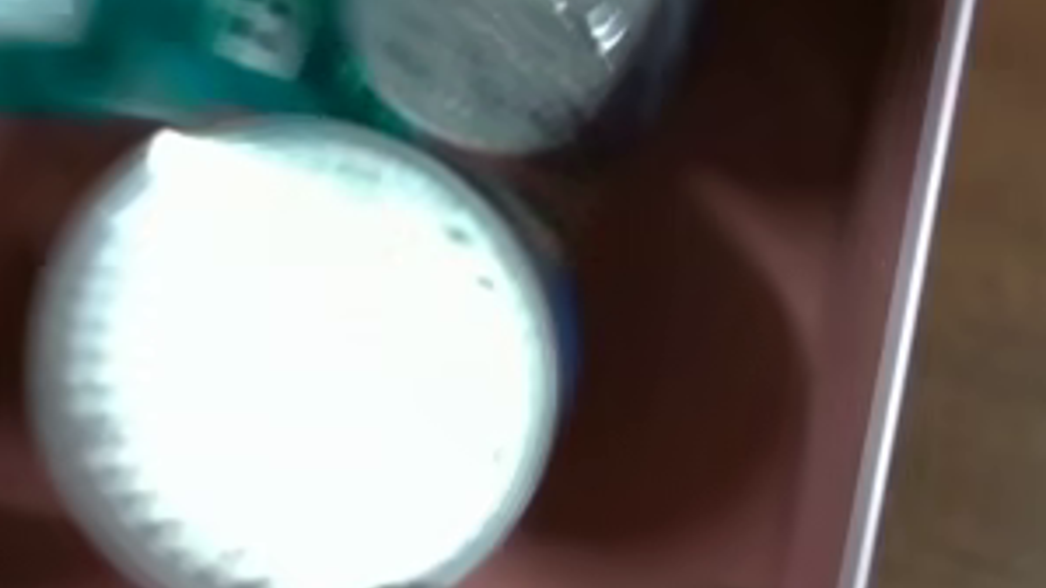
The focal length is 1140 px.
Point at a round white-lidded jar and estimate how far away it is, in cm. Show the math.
Pixel: (299, 341)
Opposite edges: (33, 376), (564, 376)
Apparent size = 564 - 33 = 531 px
True size: about 8.7 cm
Distance = focal length * true size / apparent size = 1140 * 8.7 / 531 = 18.7 cm
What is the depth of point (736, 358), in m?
0.252
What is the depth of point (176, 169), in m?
0.176
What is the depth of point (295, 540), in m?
0.180
